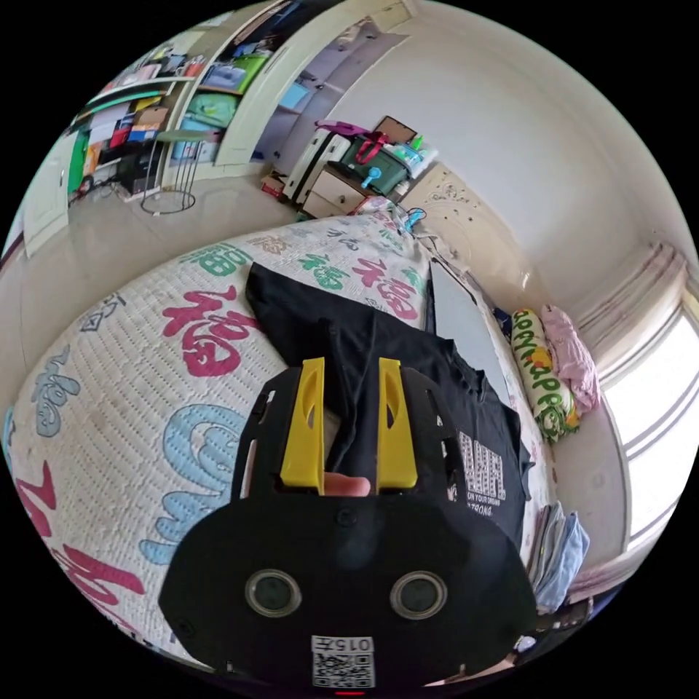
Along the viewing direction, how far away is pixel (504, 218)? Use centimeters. 131.0
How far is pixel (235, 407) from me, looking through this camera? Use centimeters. 19.1
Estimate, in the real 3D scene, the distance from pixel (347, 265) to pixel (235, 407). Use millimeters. 425
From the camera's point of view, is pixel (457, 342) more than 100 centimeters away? no
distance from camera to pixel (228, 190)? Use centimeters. 124.5
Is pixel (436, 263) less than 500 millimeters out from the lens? no
